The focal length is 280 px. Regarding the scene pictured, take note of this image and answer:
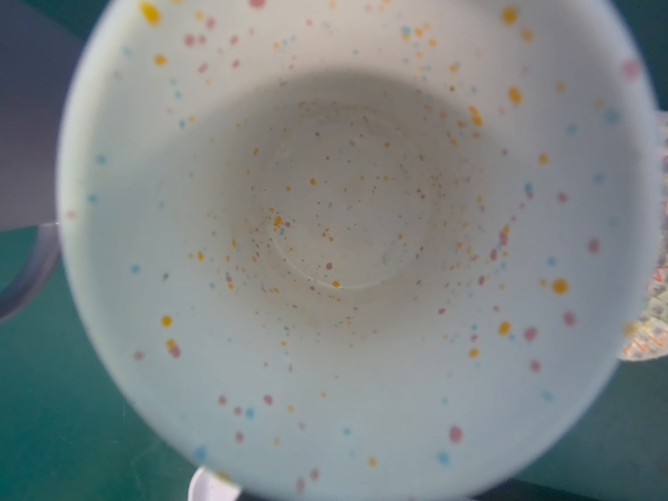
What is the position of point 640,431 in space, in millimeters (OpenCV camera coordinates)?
(155, 86, 153)

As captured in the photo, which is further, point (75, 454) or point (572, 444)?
point (75, 454)

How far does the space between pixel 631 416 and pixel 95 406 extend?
1.020 feet

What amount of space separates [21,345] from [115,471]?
10.1cm

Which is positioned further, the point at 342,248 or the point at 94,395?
the point at 94,395

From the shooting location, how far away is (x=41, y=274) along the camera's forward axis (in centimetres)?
12.5

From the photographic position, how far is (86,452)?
7.81 inches

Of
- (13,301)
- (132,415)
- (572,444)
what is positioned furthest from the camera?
(132,415)

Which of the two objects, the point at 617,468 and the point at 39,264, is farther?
the point at 617,468

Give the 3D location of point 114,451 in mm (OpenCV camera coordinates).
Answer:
(-148, 126, 195)

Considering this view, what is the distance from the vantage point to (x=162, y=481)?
0.642 feet

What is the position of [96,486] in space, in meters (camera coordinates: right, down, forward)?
(-0.165, 0.153, 0.203)

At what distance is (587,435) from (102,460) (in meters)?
0.296

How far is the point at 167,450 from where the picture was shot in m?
0.190

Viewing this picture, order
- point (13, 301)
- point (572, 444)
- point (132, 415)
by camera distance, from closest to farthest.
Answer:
point (13, 301) < point (572, 444) < point (132, 415)

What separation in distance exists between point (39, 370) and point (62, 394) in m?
0.021

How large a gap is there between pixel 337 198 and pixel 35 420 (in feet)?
0.841

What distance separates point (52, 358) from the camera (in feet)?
0.610

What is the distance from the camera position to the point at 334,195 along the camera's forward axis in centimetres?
12.3

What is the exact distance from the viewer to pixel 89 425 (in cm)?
19.3

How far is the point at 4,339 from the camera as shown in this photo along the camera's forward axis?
188 mm

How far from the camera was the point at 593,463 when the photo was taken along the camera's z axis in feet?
0.522

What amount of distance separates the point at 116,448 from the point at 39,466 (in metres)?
0.067
